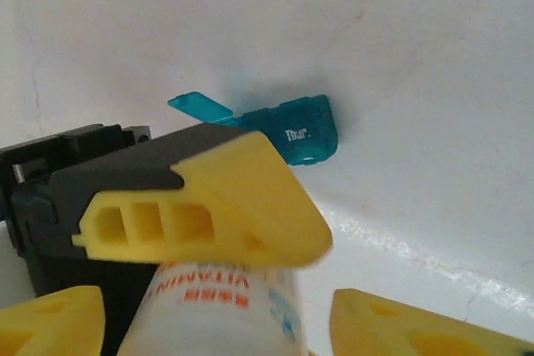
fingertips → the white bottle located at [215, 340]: 17 millimeters
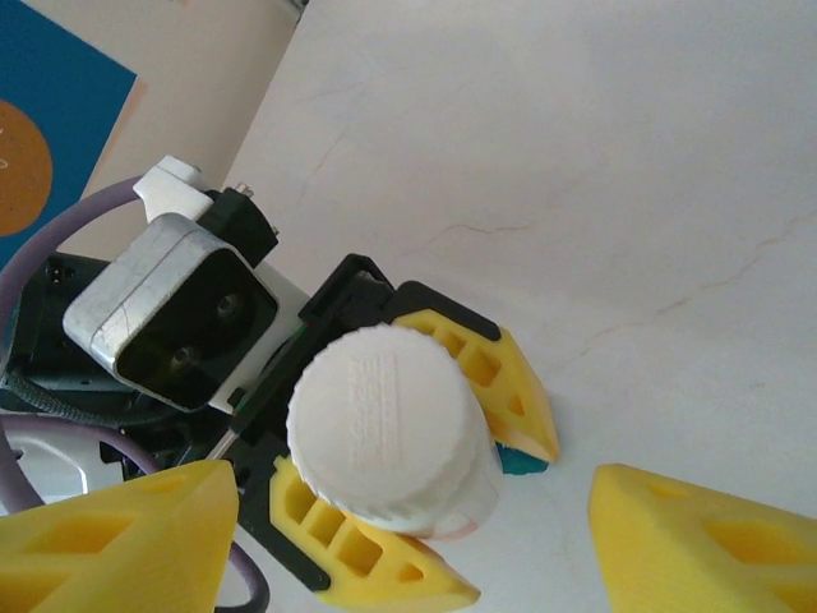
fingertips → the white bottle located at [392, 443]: 11 millimeters
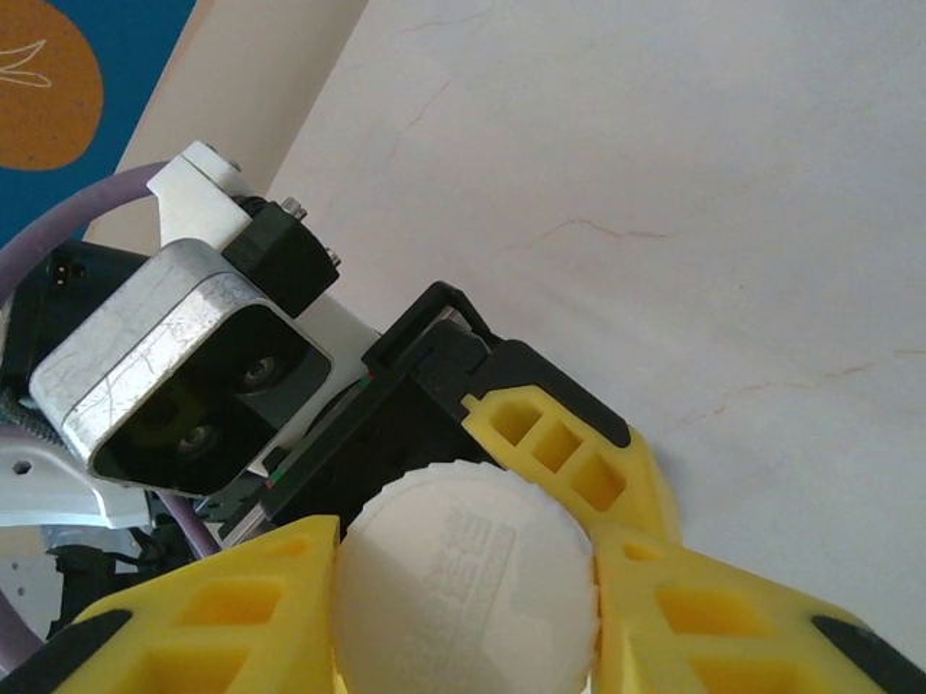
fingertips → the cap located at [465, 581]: 15 millimeters
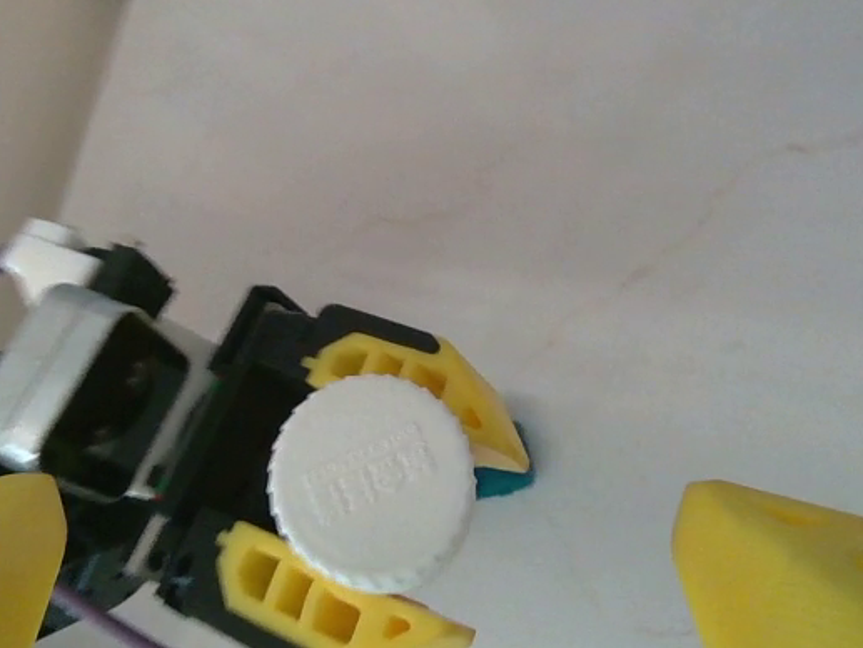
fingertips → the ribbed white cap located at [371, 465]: 33 millimeters
